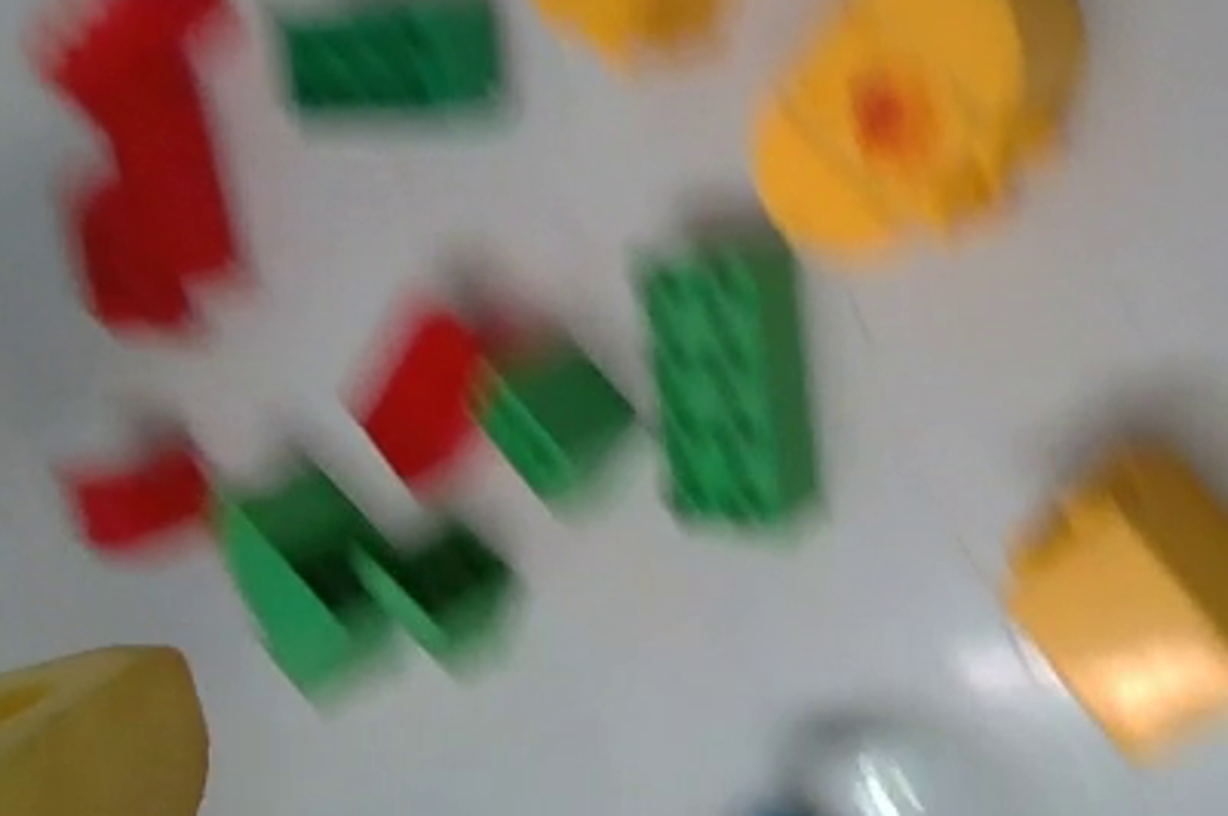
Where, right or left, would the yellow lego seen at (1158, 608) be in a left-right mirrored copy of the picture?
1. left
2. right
1. left
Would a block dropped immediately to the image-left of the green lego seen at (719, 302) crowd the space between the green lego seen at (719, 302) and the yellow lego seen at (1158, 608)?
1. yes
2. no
2. no
